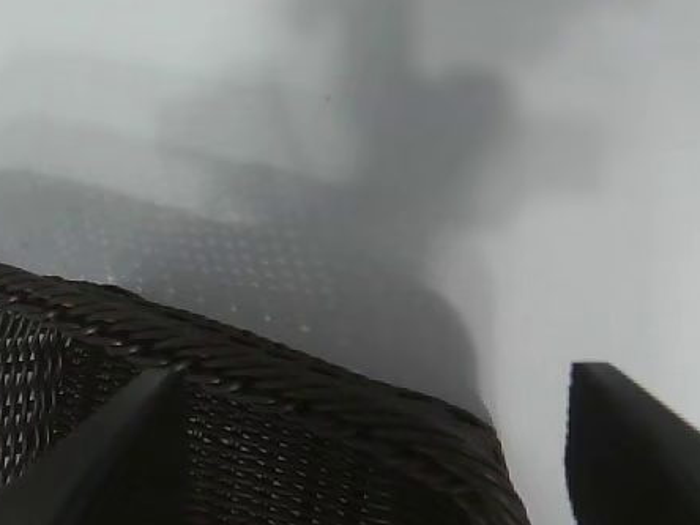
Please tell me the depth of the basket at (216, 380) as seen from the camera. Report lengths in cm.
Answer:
around 25.9 centimetres
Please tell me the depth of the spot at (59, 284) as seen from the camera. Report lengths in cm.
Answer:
around 30.8 centimetres
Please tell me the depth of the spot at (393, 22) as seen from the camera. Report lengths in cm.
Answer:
around 36.3 centimetres
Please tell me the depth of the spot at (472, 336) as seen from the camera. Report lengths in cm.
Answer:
around 34.3 centimetres
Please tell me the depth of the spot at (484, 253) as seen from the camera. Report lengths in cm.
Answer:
around 34.2 centimetres
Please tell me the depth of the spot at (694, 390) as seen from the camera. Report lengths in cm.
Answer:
around 30.7 centimetres
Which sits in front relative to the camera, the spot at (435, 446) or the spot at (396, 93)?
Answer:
the spot at (435, 446)
